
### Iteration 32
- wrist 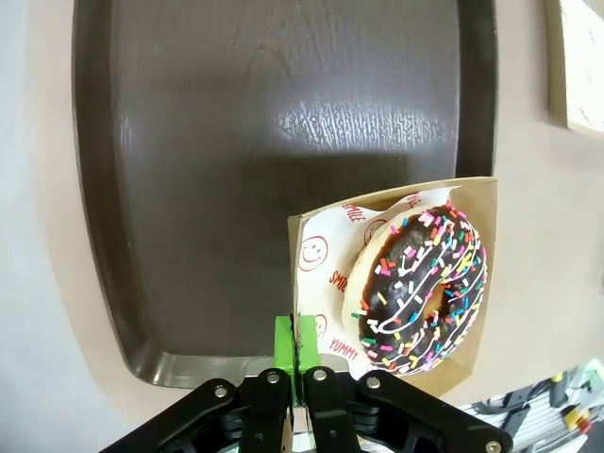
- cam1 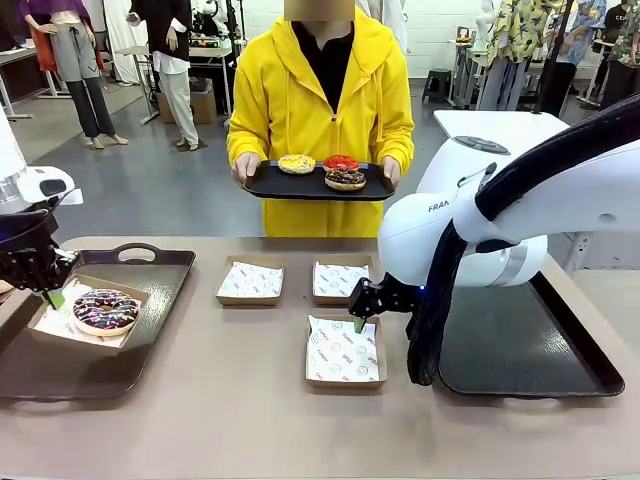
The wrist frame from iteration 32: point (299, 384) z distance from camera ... 0.11 metres

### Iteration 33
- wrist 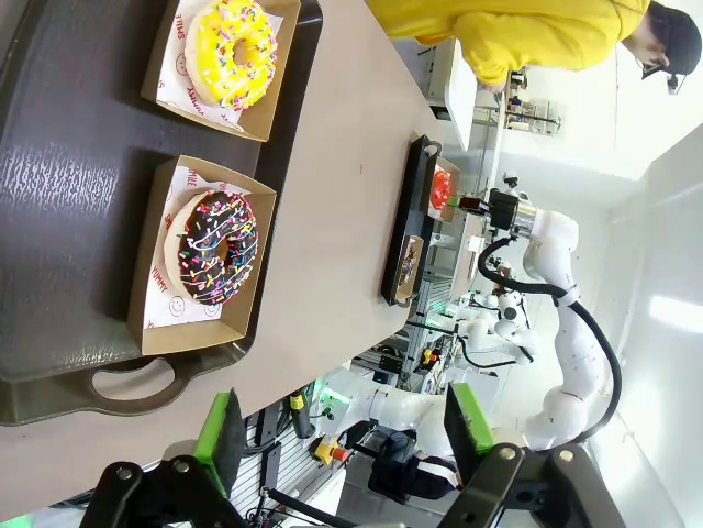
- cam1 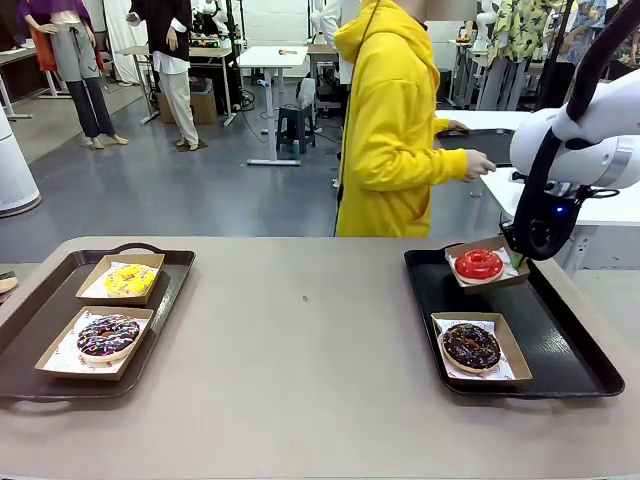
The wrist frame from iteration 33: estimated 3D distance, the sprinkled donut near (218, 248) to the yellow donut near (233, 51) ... 0.16 metres
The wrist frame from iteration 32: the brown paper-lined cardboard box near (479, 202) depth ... 0.17 metres
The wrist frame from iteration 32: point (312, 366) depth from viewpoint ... 0.11 metres
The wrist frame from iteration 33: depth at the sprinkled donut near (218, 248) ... 0.30 metres
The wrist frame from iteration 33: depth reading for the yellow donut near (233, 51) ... 0.27 metres
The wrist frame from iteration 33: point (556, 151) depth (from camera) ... 4.09 metres
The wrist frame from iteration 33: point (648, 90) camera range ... 3.27 metres
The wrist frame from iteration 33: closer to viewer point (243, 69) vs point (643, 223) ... point (243, 69)
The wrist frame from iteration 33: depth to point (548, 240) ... 0.87 metres
